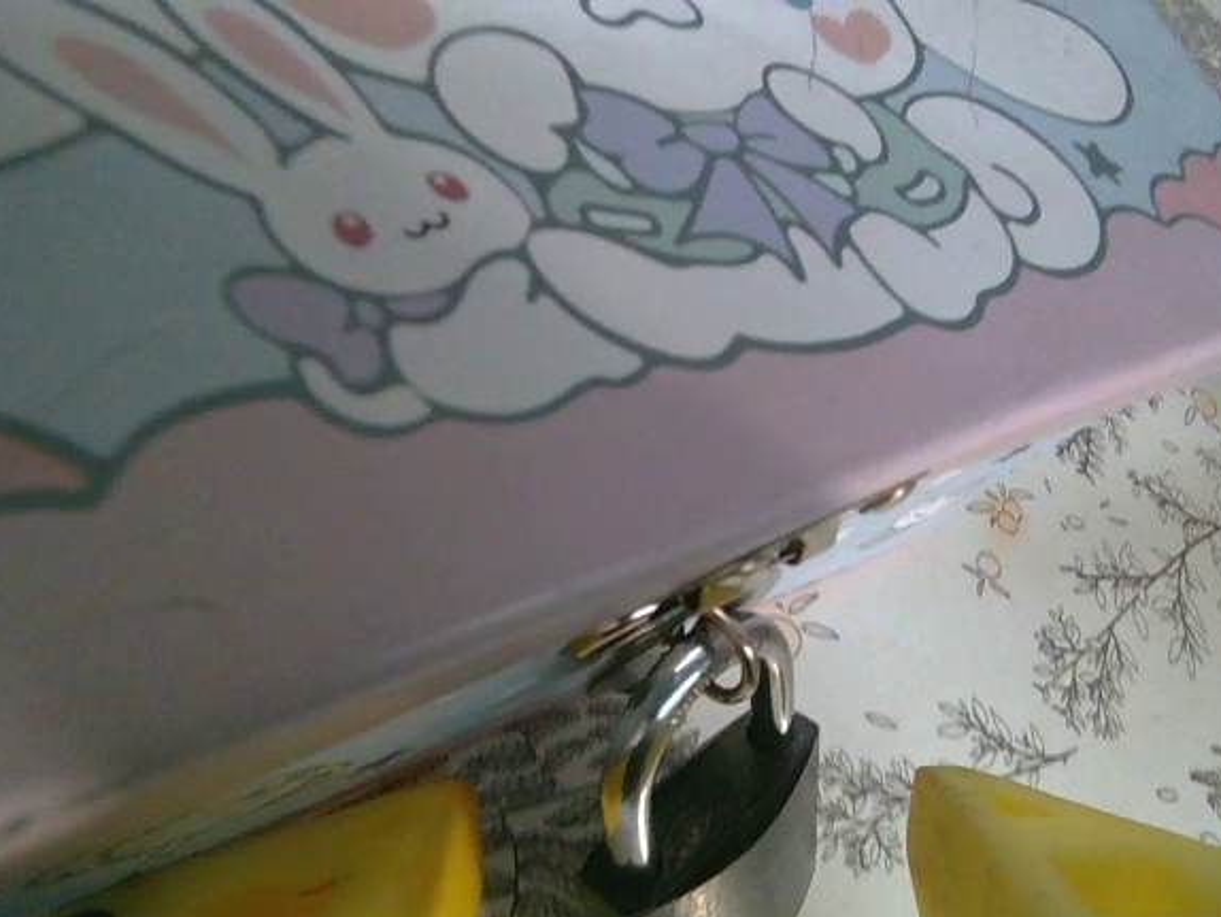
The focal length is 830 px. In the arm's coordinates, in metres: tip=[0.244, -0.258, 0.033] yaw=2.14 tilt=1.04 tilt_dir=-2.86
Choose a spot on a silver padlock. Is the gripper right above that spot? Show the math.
Silver padlock: pixel (705, 862)
Where the gripper would land: (695, 815)
Offset right in the picture ≈ 0.000 m
Offset up in the picture ≈ -0.006 m
Picture right, in the arm's axes = (cos(yaw), sin(yaw)) = (cos(2.14), sin(2.14)) = (-0.539, 0.842)
Picture up, in the arm's axes = (-sin(yaw), cos(yaw)) = (-0.842, -0.539)
Move = offset right × picture right + offset up × picture up = 0.000 × (-0.539, 0.842) + (-0.006) × (-0.842, -0.539) = (0.005, 0.003) m
Target = tip + move = (0.244, -0.258) + (0.005, 0.003) = (0.249, -0.255) m
Distance to move = √(0.005² + 0.003²) = 0.006 m
Lined up (within 0.02 m)? 0.006 < 0.02, so yes
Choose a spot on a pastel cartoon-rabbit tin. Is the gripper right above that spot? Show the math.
Pastel cartoon-rabbit tin: pixel (632, 426)
Where the gripper would land: (695, 815)
Offset right in the picture ≈ -0.026 m
Offset up in the picture ≈ 0.014 m
Picture right, in the arm's axes = (cos(yaw), sin(yaw)) = (cos(2.14), sin(2.14)) = (-0.539, 0.842)
Picture up, in the arm's axes = (-sin(yaw), cos(yaw)) = (-0.842, -0.539)
Move = offset right × picture right + offset up × picture up = -0.026 × (-0.539, 0.842) + 0.014 × (-0.842, -0.539) = (0.002, -0.029) m
Target = tip + move = (0.244, -0.258) + (0.002, -0.029) = (0.246, -0.287) m
Distance to move = √(0.002² + (-0.029)²) = 0.029 m
Lined up (within 0.02 m)? 0.029 ≥ 0.02, so no
